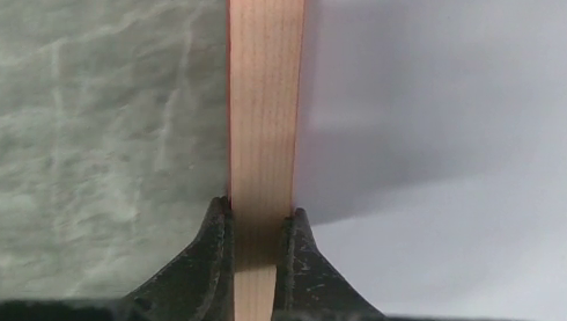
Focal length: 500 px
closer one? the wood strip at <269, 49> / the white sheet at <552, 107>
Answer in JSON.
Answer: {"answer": "wood strip"}
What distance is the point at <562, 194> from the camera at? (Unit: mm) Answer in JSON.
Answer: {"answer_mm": 177}
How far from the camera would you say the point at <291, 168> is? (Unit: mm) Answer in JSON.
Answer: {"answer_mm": 136}
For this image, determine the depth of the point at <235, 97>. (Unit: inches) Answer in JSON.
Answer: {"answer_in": 4.9}
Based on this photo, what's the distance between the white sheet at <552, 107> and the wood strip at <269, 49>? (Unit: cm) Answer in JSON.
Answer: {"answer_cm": 9.7}
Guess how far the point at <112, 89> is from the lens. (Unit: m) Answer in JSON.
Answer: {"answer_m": 0.134}
